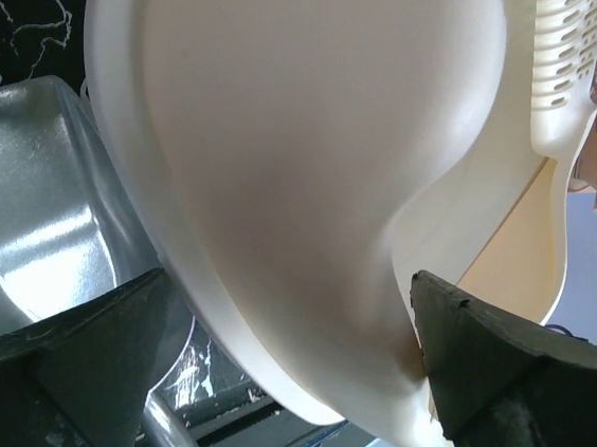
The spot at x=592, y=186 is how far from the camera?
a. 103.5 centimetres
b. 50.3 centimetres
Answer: b.
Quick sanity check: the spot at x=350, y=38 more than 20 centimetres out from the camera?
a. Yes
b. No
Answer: b.
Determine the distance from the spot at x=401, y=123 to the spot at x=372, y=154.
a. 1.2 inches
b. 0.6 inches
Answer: b.
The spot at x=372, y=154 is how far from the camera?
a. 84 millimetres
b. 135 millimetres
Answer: b.
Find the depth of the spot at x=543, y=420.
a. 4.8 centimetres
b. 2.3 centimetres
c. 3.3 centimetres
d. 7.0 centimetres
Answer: d.
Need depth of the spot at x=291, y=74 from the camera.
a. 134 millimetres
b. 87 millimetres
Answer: a.
